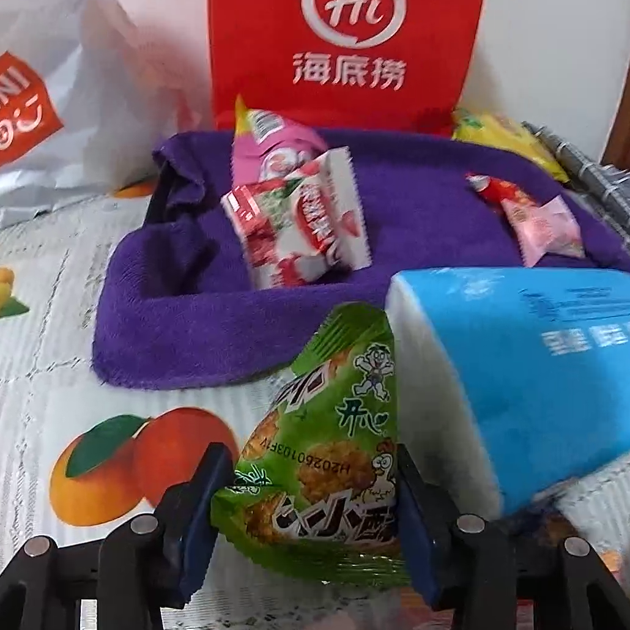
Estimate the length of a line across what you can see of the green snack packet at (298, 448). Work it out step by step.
Real size ≈ 4.1 cm
Endpoints: (241, 452), (396, 443)
Apparent size = √((396 − 241)² + (452 − 443)²) = 155 px
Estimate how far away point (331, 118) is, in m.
0.276
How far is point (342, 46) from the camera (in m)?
0.224
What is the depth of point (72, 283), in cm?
19.2
